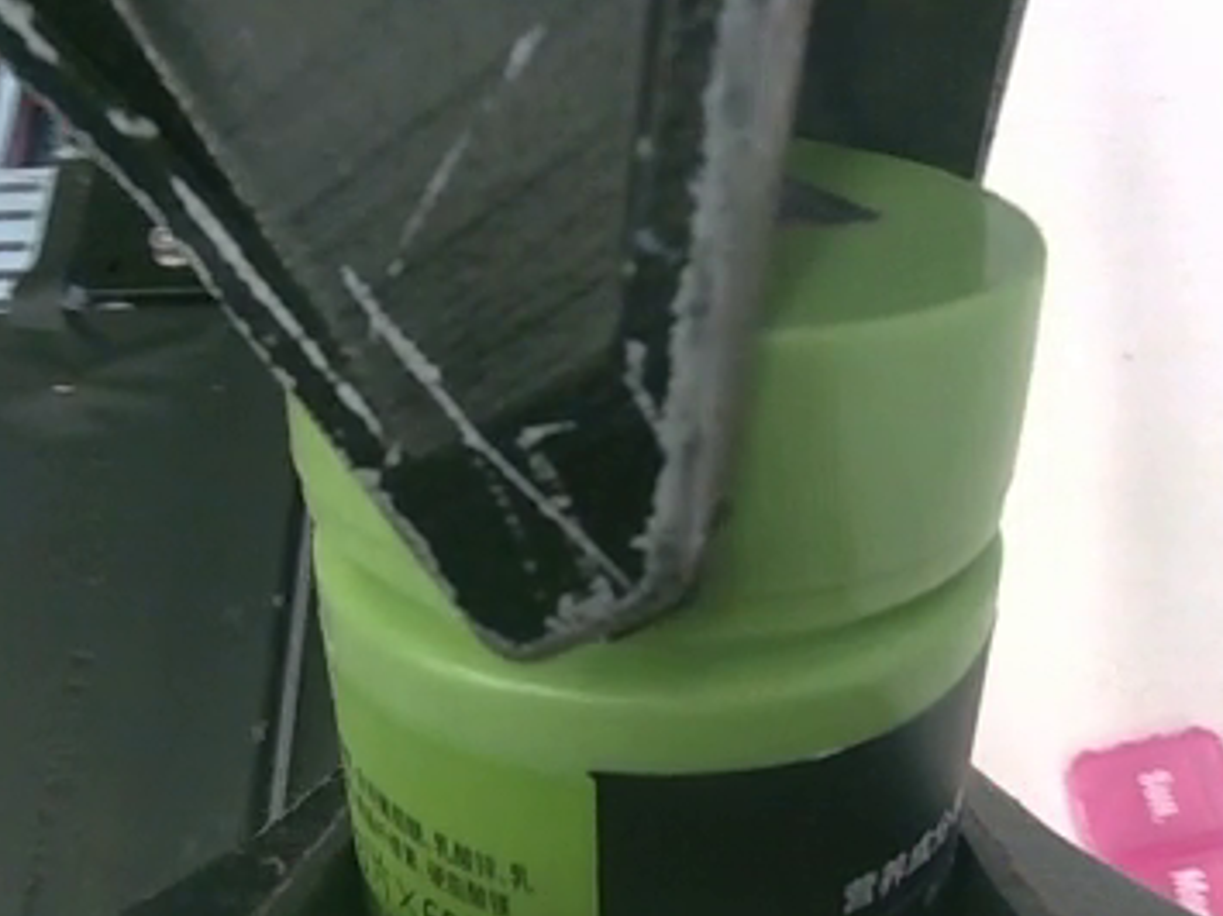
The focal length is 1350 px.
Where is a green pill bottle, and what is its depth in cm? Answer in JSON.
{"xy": [656, 855], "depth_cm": 8.8}
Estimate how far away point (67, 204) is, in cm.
44.5
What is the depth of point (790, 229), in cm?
8.7
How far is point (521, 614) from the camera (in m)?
0.067
